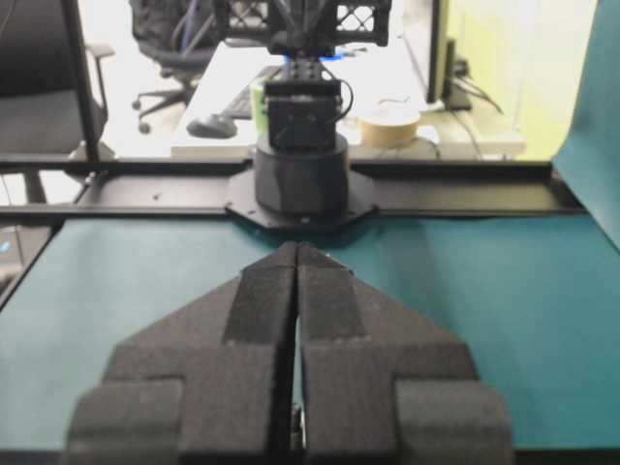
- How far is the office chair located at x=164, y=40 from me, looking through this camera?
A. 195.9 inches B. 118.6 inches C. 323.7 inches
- B. 118.6 inches
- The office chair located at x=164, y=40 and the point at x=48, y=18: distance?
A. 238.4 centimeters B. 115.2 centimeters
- B. 115.2 centimeters
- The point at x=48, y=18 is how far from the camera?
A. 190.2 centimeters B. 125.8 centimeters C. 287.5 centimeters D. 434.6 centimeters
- A. 190.2 centimeters
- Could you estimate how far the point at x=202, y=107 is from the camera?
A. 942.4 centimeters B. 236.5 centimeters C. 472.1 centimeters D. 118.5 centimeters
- D. 118.5 centimeters
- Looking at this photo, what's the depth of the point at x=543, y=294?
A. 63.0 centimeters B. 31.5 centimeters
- A. 63.0 centimeters
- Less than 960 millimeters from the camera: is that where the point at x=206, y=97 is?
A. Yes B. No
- B. No
